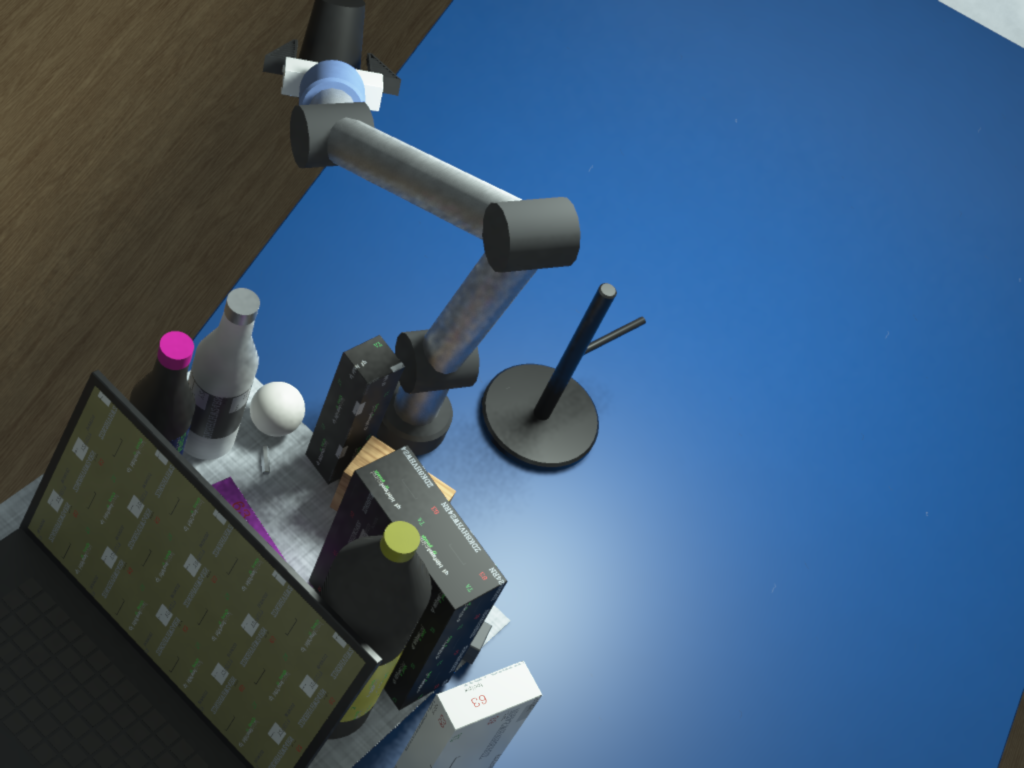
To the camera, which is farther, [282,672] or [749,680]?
[749,680]

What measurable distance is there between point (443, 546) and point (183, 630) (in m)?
0.25

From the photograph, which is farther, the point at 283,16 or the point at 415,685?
the point at 283,16

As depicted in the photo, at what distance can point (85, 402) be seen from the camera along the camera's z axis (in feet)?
5.71

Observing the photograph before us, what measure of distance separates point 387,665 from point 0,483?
1285mm

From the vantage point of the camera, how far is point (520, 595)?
1.98 m

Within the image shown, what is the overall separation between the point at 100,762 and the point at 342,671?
25.3 cm

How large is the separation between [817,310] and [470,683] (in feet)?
2.58

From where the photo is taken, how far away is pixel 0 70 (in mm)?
3259

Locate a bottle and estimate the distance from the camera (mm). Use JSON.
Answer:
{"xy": [223, 378], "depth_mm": 1852}

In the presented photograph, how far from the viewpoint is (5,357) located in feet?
9.72

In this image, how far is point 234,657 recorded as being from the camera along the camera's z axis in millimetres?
1744

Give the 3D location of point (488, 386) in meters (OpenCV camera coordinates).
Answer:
(-0.025, 0.003, 2.099)

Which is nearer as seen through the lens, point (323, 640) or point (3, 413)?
point (323, 640)

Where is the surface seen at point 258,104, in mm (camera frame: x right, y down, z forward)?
(-432, -476, 3373)

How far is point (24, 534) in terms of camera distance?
1.85 meters

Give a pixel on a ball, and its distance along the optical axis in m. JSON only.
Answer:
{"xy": [277, 409], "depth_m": 1.962}

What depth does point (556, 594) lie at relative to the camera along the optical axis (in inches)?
78.58

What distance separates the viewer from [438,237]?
220.8cm
